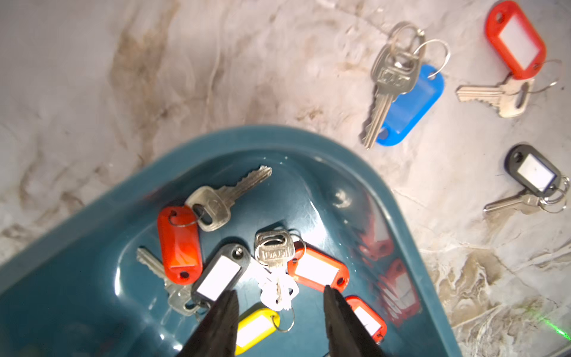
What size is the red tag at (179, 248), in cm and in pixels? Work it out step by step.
True size ≈ 4.5 cm
Endpoints: (174, 206), (185, 284)
Size in the image = √((185 − 174)² + (284 − 206)²) = 79 px
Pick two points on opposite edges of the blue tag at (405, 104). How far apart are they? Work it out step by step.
True size ≈ 1.8 cm
Endpoints: (397, 98), (421, 117)
Size in the image = √((421 − 397)² + (117 − 98)²) = 31 px
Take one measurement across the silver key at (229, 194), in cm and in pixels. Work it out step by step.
True size ≈ 4.4 cm
Endpoints: (204, 211), (270, 167)
Size in the image = √((270 − 204)² + (211 − 167)²) = 79 px
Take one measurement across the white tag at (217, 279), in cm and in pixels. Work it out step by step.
True size ≈ 2.7 cm
Endpoints: (206, 296), (231, 260)
Size in the image = √((231 − 206)² + (296 − 260)²) = 44 px
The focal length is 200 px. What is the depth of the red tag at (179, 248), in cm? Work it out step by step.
Depth = focal length × true size ÷ size in the image = 200 × 4.5 ÷ 79 = 11.4 cm
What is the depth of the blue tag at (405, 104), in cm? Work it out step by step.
Depth = focal length × true size ÷ size in the image = 200 × 1.8 ÷ 31 = 11.6 cm
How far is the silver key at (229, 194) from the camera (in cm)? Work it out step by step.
Depth = focal length × true size ÷ size in the image = 200 × 4.4 ÷ 79 = 11.1 cm
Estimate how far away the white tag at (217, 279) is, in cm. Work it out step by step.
Depth = focal length × true size ÷ size in the image = 200 × 2.7 ÷ 44 = 12.3 cm
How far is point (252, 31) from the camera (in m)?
0.099
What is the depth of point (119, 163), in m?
0.106
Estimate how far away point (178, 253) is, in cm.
11.3
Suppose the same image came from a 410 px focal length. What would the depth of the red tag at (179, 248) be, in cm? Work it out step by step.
Depth = focal length × true size ÷ size in the image = 410 × 4.5 ÷ 79 = 23.4 cm
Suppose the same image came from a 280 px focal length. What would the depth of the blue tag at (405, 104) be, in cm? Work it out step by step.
Depth = focal length × true size ÷ size in the image = 280 × 1.8 ÷ 31 = 16.3 cm
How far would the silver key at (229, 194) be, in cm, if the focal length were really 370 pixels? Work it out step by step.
Depth = focal length × true size ÷ size in the image = 370 × 4.4 ÷ 79 = 20.6 cm
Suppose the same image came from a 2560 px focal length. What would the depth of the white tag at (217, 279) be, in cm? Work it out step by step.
Depth = focal length × true size ÷ size in the image = 2560 × 2.7 ÷ 44 = 157.1 cm
